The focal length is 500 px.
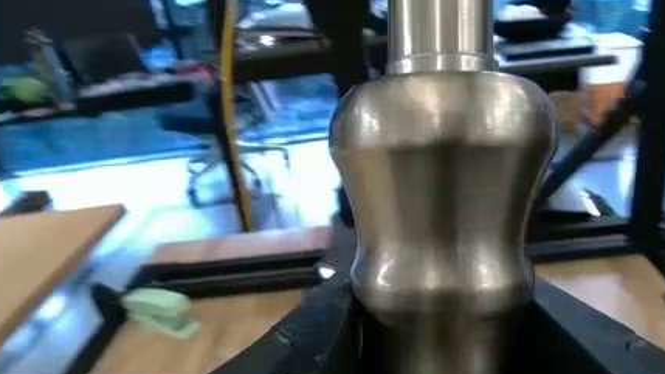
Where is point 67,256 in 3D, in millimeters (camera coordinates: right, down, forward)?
(-418, 112, 830)

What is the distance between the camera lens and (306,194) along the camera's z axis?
2.630 metres

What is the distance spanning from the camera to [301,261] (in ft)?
2.714

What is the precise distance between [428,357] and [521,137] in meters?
0.037

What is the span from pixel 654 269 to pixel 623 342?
28.98 inches

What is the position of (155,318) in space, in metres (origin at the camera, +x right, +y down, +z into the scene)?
(-0.241, 0.182, 0.707)

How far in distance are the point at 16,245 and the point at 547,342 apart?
1007 mm

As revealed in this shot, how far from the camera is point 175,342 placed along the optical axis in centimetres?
70.7

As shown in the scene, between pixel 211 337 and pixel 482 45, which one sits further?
pixel 211 337

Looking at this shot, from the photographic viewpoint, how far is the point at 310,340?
72 mm

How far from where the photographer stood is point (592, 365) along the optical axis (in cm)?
6.3

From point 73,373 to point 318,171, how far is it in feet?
7.637

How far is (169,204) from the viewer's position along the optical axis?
2773 mm

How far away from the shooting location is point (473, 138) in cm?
7.4

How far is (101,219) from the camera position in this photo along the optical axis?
0.954 meters

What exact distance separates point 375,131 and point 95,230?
36.90 inches

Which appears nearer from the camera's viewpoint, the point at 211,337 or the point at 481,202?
the point at 481,202

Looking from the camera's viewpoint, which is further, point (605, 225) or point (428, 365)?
point (605, 225)

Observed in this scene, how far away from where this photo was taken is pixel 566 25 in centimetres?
123.0

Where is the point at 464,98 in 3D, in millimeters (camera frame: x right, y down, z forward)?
(20, -13, 75)
